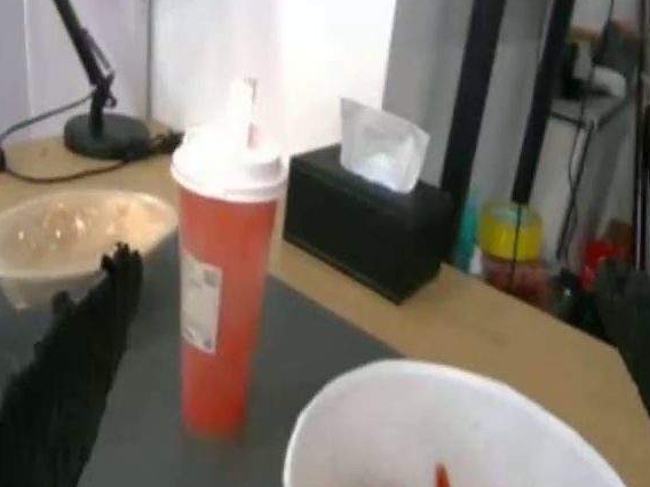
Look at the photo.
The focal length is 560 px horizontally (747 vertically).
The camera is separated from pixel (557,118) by 172.5 cm.
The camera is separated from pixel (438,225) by 75.6 cm.
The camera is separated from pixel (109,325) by 10.3 cm.
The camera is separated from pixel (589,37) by 230.4 cm.
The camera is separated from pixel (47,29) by 126.8 cm.
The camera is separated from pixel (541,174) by 178.3 cm.
